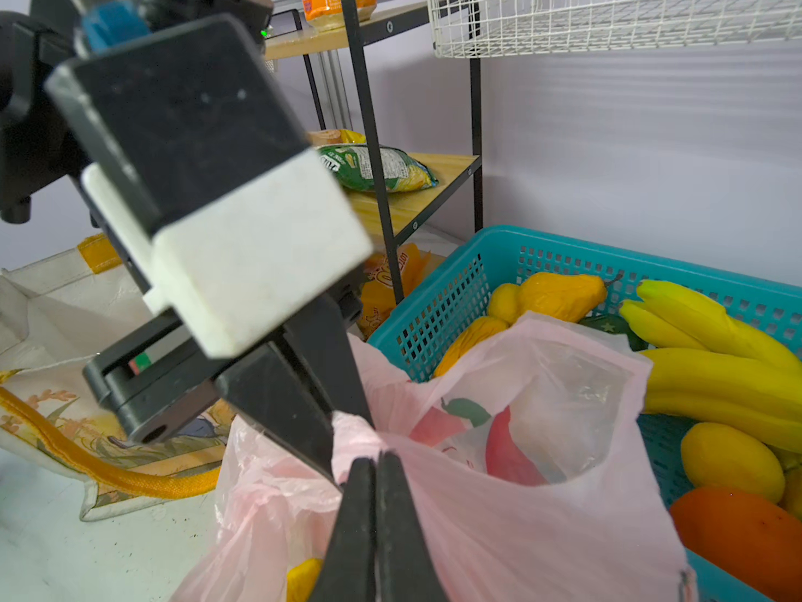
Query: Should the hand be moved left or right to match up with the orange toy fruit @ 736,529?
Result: Right
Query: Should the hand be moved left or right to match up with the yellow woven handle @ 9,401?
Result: Left
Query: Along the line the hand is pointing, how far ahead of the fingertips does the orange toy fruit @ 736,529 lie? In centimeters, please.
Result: 6.8 centimeters
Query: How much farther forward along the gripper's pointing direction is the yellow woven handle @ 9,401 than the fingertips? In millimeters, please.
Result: 133 millimeters
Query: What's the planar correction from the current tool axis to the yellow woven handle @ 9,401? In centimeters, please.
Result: Left 25.5 centimeters / down 11.1 centimeters
